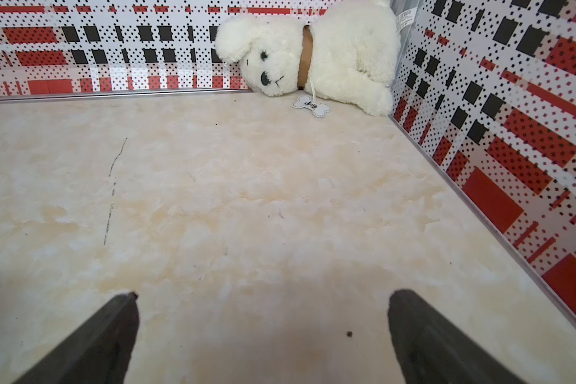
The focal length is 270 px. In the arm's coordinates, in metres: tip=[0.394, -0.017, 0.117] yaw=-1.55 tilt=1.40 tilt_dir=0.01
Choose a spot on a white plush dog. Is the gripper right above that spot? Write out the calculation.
White plush dog: pixel (323, 54)
Going straight down, the gripper lands: below the image
Gap right in the image ≈ 0.089 m
Gap up in the image ≈ 0.349 m
Image right, in the arm's axes = (cos(yaw), sin(yaw)) = (cos(-1.55), sin(-1.55)) = (0.021, -1.000)
Image up, in the arm's axes = (-sin(yaw), cos(yaw)) = (1.000, 0.021)
Move = gap right · image right + gap up · image up = 0.089 · (0.021, -1.000) + 0.349 · (1.000, 0.021) = (0.351, -0.082) m
Target = tip + move = (0.394, -0.017) + (0.351, -0.082) = (0.745, -0.099) m
Distance to move = √(0.351² + (-0.082)²) = 0.360 m
Lined up (within 0.02 m)? 0.360 ≥ 0.02, so no
